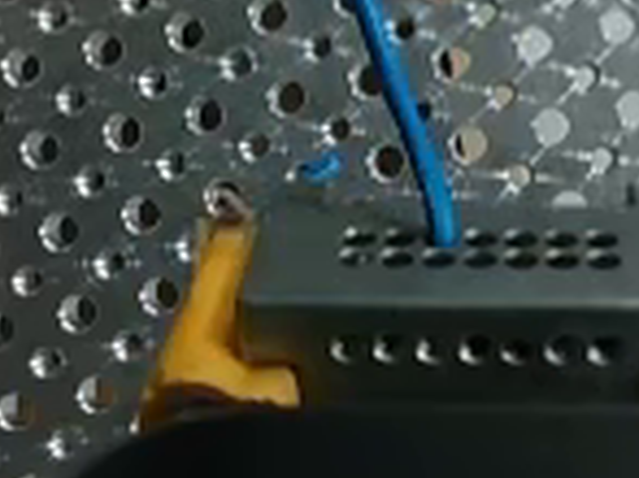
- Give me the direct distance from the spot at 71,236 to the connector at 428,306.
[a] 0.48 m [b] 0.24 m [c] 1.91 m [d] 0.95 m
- [b]
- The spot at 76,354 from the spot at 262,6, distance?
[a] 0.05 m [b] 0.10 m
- [b]
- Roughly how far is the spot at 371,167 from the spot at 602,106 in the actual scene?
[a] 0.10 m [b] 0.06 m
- [b]
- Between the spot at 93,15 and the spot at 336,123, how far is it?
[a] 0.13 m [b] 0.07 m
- [b]
